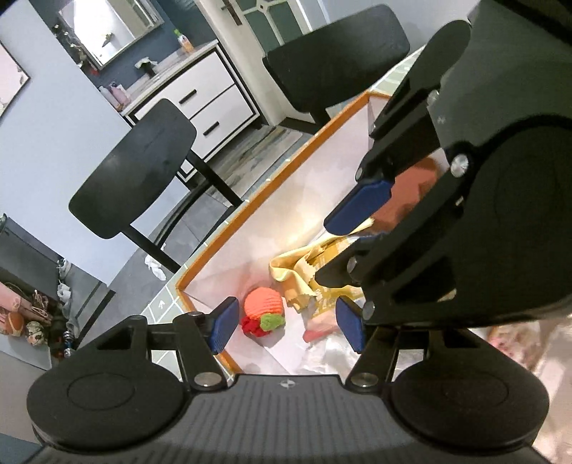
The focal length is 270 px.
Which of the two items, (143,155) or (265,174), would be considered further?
(265,174)

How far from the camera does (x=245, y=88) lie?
68.15 inches

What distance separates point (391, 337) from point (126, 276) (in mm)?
1992

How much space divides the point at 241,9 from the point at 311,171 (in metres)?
1.614

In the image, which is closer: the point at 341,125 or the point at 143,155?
the point at 341,125

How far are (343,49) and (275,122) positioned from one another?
4.923 feet

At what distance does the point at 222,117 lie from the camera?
1744mm

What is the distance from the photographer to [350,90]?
558 mm

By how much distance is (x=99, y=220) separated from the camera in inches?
23.30

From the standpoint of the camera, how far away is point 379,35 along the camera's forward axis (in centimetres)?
50.9

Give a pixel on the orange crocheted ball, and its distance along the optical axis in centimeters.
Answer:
(263, 307), 25.5 centimeters

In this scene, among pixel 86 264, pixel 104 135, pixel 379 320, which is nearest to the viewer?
pixel 379 320

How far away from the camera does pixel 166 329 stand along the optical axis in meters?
0.092

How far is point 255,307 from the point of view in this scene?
0.257m

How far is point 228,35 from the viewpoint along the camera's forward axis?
1.347 metres

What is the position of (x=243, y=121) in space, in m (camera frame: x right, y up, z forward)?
(-0.327, 0.873, 1.873)

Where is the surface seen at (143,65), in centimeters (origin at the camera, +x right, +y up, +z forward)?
(-108.1, 129.4, 149.9)

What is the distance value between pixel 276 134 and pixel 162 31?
4.235 ft
